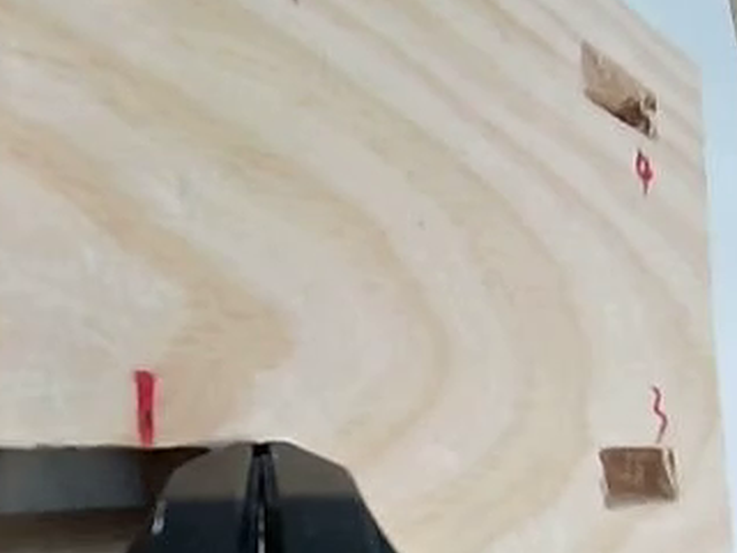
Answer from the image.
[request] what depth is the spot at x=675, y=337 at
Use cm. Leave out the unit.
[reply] 19.1
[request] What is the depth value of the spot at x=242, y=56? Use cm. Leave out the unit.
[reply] 11.6
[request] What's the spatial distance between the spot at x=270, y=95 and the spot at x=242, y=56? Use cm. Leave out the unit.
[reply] 0.7
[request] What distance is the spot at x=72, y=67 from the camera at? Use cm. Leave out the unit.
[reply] 9.5
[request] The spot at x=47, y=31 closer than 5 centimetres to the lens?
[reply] No.
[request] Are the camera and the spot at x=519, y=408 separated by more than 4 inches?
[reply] Yes.
